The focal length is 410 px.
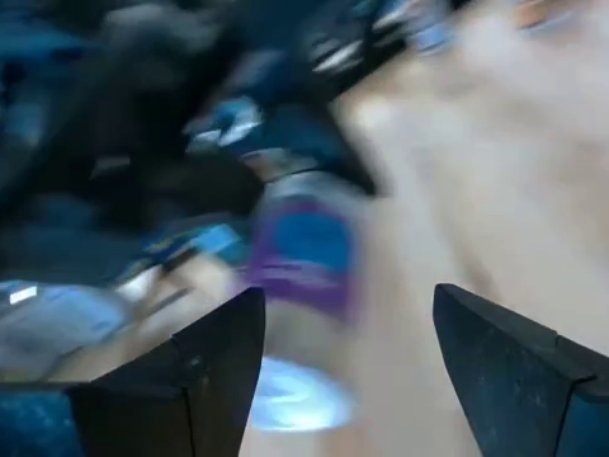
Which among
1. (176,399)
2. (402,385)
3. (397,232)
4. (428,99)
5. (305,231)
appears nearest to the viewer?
(176,399)

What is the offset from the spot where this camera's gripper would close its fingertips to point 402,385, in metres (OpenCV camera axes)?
(0.040, 0.064, 0.108)

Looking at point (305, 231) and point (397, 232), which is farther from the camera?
point (397, 232)

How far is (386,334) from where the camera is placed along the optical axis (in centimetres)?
24.7

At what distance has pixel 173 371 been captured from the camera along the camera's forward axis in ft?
0.205

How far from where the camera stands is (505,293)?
0.698ft

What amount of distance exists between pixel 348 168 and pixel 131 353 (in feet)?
0.946

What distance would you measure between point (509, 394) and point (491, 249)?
0.180 meters

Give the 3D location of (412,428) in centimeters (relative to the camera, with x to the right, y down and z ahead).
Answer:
(5.3, 9.7, 19.7)

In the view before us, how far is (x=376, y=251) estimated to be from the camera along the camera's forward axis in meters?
0.304

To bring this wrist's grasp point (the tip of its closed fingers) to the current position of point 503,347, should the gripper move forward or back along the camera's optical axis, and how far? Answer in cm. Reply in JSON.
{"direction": "back", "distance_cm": 3.3}

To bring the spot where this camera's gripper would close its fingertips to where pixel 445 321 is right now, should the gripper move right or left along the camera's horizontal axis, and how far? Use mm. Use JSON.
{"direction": "right", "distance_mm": 23}

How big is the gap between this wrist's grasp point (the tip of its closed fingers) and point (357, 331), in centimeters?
16.3

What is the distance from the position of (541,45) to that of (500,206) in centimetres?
18.5

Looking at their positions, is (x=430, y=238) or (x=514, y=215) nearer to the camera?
(x=514, y=215)

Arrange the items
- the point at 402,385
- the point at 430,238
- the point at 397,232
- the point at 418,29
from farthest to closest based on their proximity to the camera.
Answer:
1. the point at 418,29
2. the point at 397,232
3. the point at 430,238
4. the point at 402,385

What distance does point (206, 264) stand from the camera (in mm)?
479

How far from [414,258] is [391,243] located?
2.9 cm

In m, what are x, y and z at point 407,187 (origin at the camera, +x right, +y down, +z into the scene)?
(0.084, -0.033, 0.332)

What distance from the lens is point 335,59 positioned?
54.7cm

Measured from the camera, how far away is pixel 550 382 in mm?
63

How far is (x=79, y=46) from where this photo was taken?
0.124 metres

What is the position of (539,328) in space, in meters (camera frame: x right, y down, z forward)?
(0.044, 0.019, 0.076)

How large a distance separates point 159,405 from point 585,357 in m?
0.064

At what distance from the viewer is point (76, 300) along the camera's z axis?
0.344m

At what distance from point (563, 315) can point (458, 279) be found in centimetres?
6.1

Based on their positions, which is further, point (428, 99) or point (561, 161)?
point (428, 99)
